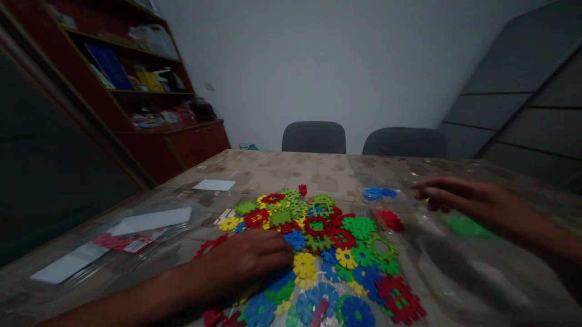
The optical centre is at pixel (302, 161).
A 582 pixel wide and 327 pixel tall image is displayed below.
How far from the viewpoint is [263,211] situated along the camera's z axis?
1.133ft

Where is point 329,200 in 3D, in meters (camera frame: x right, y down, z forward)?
(0.071, 0.135, 0.373)

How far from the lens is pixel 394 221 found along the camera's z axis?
31.5 cm

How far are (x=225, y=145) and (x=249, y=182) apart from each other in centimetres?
148.6

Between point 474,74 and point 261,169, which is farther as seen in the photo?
point 474,74

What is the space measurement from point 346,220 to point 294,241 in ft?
0.424

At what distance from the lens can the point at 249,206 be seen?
36.7 cm

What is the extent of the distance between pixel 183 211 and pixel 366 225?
0.430 meters

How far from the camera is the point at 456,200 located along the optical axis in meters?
0.185

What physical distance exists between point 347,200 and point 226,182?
393 mm

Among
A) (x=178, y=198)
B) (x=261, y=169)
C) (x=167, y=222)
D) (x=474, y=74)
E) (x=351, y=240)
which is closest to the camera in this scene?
(x=351, y=240)

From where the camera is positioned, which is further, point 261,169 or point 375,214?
point 261,169

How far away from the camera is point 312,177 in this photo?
1.706 feet

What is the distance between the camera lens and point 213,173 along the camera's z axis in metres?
0.532

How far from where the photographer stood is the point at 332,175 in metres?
0.535

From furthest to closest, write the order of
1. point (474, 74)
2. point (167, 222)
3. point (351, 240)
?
1. point (474, 74)
2. point (167, 222)
3. point (351, 240)

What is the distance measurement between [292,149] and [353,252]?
2.311 feet

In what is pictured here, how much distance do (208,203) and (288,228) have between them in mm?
241

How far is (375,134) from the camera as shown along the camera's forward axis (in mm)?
761

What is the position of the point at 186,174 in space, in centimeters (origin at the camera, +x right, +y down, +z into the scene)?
(-43.3, 6.2, 53.4)

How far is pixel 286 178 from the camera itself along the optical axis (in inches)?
19.99

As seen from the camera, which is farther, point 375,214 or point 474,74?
point 474,74

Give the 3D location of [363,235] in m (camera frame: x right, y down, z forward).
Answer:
(0.123, 0.197, 0.286)
